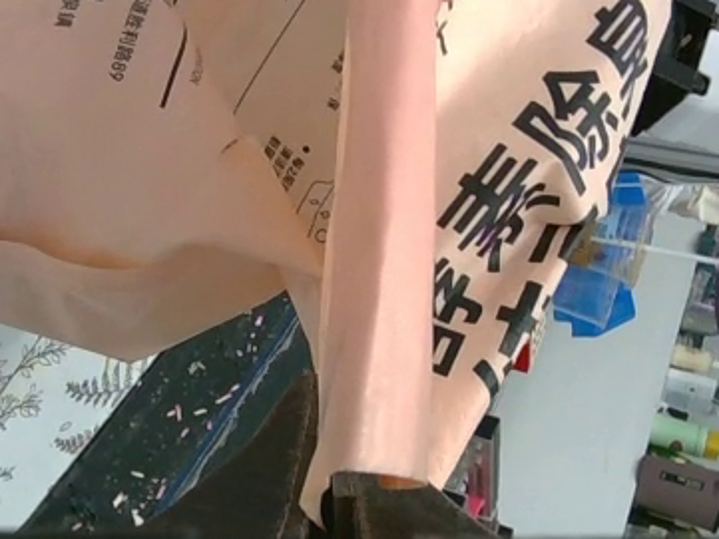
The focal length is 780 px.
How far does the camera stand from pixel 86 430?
0.912 ft

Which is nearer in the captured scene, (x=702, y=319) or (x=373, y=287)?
(x=373, y=287)

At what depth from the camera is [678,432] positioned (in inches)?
103.61

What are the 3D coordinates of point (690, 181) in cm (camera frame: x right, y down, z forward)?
(34.5, -9.1, 83.0)

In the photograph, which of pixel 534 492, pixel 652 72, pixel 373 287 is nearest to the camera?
pixel 373 287

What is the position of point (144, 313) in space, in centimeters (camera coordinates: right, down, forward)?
(-4.2, 0.9, 15.1)

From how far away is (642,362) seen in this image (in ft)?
9.260

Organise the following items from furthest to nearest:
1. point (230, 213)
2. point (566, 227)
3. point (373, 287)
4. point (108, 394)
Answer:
point (108, 394) → point (566, 227) → point (230, 213) → point (373, 287)

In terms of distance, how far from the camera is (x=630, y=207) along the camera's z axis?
85.6 centimetres

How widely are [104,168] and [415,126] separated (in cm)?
5.5

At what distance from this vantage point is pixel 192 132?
133 mm

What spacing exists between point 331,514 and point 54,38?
0.320 ft

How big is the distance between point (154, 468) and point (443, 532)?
276 mm

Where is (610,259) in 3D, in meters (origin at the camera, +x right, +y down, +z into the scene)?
(0.279, -0.011, 0.879)

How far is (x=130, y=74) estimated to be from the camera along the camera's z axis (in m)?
0.137

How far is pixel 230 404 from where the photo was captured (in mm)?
372

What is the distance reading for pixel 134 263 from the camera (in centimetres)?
13.3

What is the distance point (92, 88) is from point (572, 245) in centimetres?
10.1

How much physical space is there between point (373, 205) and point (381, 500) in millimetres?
43

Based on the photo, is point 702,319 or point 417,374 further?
point 702,319

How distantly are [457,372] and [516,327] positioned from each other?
0.054 feet

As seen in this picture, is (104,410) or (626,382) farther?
(626,382)

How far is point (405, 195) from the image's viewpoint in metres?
0.113
